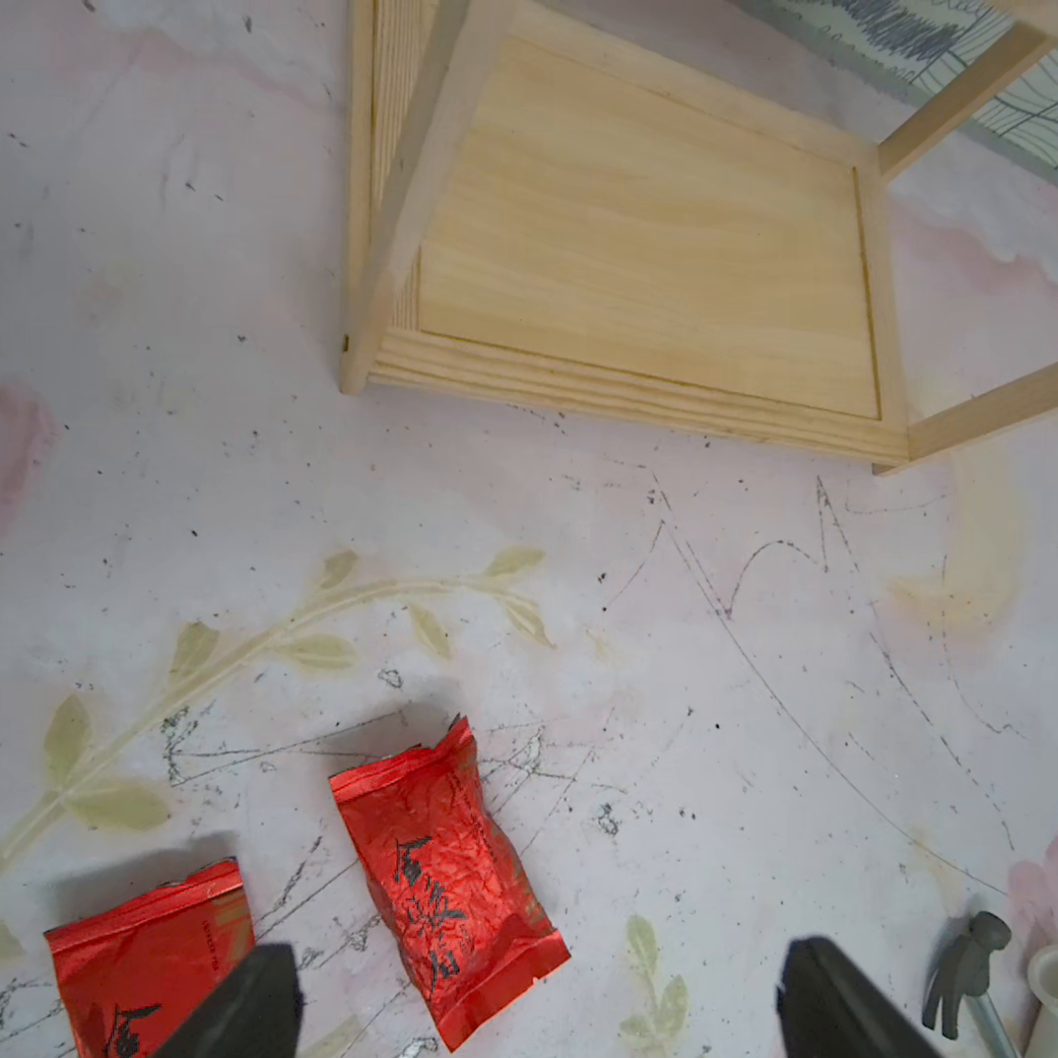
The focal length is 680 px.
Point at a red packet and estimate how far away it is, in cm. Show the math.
Location: (482, 945)
Edge pixels: (396, 756), (505, 1005)
Size in pixels = sqrt((505 - 396)^2 + (1005 - 756)^2) = 272 px
Actual size ≈ 9.3 cm
Distance from the camera = focal length * actual size / size in pixels = 680 * 9.3 / 272 = 23.3 cm
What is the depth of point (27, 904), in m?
0.21
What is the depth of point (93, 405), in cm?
24.0
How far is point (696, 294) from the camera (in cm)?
33.2
